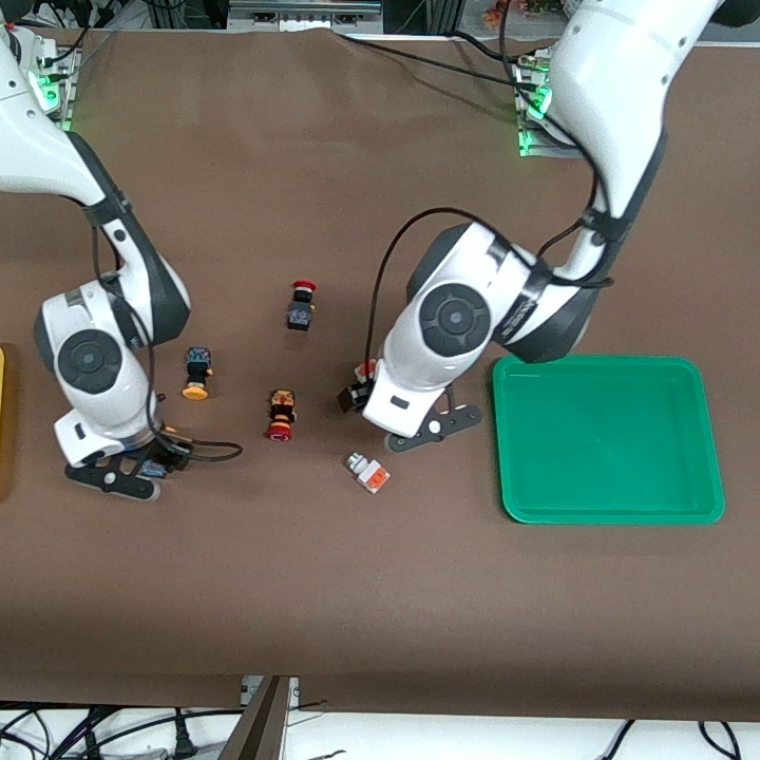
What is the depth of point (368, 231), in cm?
119.3
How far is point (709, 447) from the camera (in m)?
1.05
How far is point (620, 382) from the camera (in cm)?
110.4
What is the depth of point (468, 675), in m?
0.97
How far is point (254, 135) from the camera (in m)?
1.24
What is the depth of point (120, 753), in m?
0.94
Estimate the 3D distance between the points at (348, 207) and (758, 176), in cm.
73.6
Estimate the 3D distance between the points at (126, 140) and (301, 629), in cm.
89.6
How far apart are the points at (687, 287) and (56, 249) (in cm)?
107.6
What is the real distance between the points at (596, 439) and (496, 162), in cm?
52.2
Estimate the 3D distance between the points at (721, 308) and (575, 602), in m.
0.56
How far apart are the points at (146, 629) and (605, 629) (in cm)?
65.8
